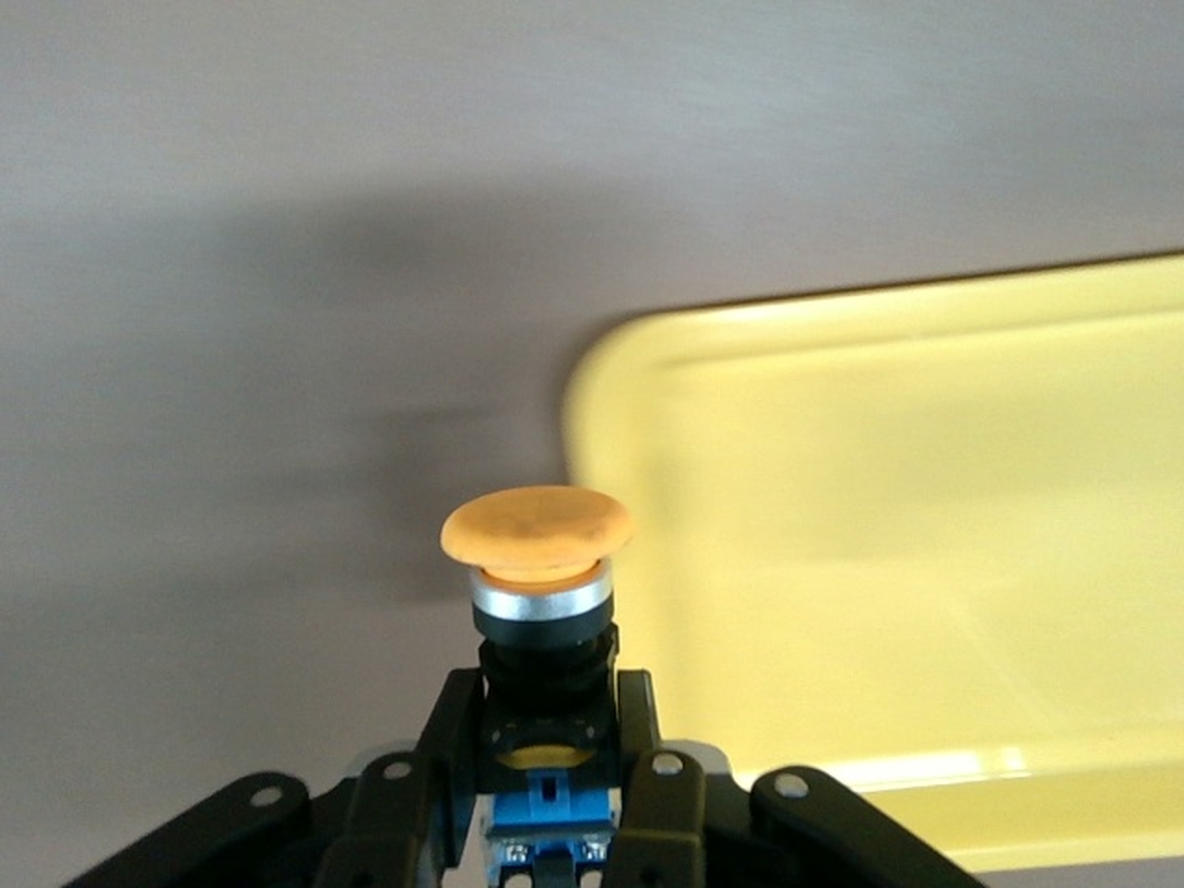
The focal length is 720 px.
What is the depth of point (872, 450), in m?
0.276
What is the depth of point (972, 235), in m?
0.248
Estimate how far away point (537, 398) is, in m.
0.268
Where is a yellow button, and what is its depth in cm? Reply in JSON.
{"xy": [528, 535], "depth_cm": 14.2}
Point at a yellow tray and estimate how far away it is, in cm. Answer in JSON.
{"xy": [901, 568], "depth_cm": 29.4}
